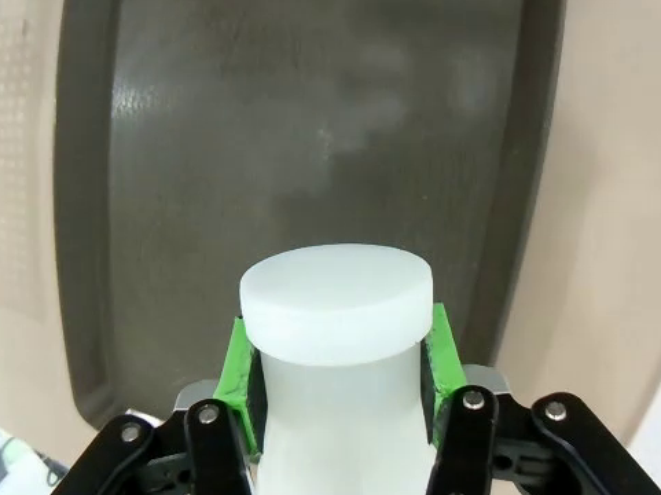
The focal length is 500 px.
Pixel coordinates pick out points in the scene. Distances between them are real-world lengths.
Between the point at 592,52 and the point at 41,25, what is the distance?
0.36 meters

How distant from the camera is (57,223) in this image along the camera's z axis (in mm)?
298

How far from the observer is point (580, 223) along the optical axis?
0.25 metres

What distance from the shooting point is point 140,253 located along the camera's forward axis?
32.0 cm

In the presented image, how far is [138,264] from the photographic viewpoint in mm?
324

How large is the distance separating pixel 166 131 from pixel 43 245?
0.499ft

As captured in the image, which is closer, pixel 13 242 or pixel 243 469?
pixel 243 469

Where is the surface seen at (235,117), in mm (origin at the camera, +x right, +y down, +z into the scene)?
(-55, -75, 278)

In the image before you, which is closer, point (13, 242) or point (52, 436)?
point (13, 242)

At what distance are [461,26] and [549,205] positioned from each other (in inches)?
4.21

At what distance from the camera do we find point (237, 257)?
30.3 centimetres

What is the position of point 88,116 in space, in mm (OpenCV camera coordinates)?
(-157, -84, 290)

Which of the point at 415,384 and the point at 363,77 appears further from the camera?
the point at 363,77

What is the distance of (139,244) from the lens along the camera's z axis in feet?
1.04

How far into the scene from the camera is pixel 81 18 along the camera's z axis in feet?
0.86

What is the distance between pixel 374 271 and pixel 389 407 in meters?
0.04

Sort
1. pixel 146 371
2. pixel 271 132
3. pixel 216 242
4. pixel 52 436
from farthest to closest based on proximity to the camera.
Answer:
pixel 52 436
pixel 146 371
pixel 216 242
pixel 271 132

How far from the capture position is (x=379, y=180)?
269mm

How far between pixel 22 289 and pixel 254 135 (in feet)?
0.83

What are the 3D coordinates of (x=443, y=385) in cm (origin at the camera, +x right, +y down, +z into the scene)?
(2.6, 3.2, 11.1)

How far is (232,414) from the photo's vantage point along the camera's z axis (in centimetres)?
10.7

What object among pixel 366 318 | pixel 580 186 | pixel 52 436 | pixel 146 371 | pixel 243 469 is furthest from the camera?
pixel 52 436

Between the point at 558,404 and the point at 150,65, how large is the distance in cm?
28.6
